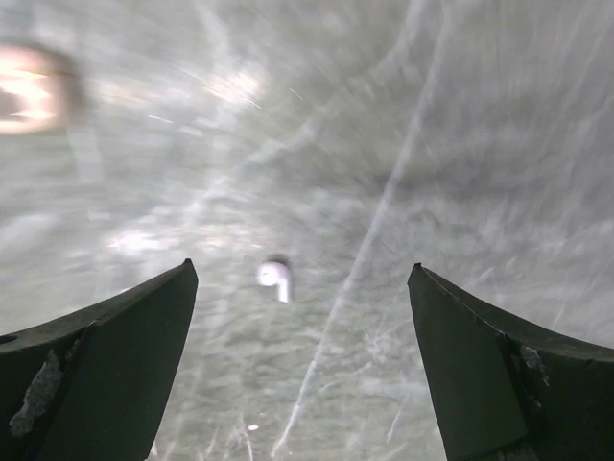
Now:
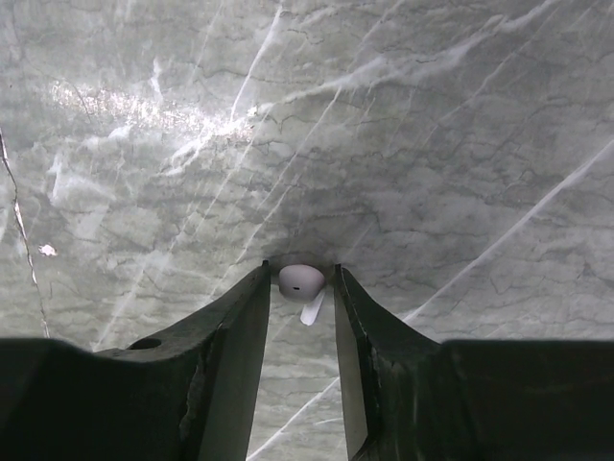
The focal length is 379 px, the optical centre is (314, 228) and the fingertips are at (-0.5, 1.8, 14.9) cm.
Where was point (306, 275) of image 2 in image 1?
[272, 266]
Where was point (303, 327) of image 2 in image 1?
[285, 308]
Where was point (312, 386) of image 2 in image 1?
[307, 356]
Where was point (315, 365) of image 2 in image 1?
[302, 337]
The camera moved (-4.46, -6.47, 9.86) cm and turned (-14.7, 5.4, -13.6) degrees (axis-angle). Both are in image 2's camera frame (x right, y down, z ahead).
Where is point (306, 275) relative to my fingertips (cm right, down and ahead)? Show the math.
In image 1: (272, 266)
Lens distortion: small
With the camera's turn undone = (272, 266) rotated by (14.7, -5.4, 13.6) degrees = (239, 153)
Parallax in y = 153 - 275 = -122 px
Pixels from centre = 153 - 228 = -75 px
Depth = (focal length × move down - pixels from centre × move ahead) / parallax = (379 × (-6.47) - (-75) × 9.86) / (-122) = (-2452.13 - (-739.5)) / (-122) = -1712.63 / (-122) = 14.0 cm
Right of the camera = (x - centre x) × depth / focal length = (306 - 314) × 14.0 / 379 = -0.3 cm
Down from the camera = (y - centre y) × depth / focal length = (275 - 228) × 14.0 / 379 = 1.7 cm
Offset = (right, down, depth) - fingertips = (-0.3, 1.7, 14.0) - (-0.5, 1.8, 14.9) = (0.2, -0.1, -0.9) cm
Between the fingers? yes
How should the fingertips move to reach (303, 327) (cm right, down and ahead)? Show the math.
In image 1: (285, 308)
Lens distortion: small
With the camera's turn undone = (285, 308) rotated by (14.7, -5.4, 13.6) degrees = (243, 198)
Parallax in y = 198 - 327 = -129 px
Pixels from centre = 198 - 228 = -30 px
Depth = (focal length × move down - pixels from centre × move ahead) / parallax = (379 × (-6.47) - (-30) × 9.86) / (-129) = (-2452.13 - (-295.8)) / (-129) = -2156.33 / (-129) = 16.7 cm
Right of the camera = (x - centre x) × depth / focal length = (303 - 314) × 16.7 / 379 = -0.5 cm
Down from the camera = (y - centre y) × depth / focal length = (327 - 228) × 16.7 / 379 = 4.4 cm
Offset = (right, down, depth) - fingertips = (-0.5, 4.4, 16.7) - (-0.5, 1.8, 14.9) = (0.0, 2.6, 1.8) cm
Between the fingers? no
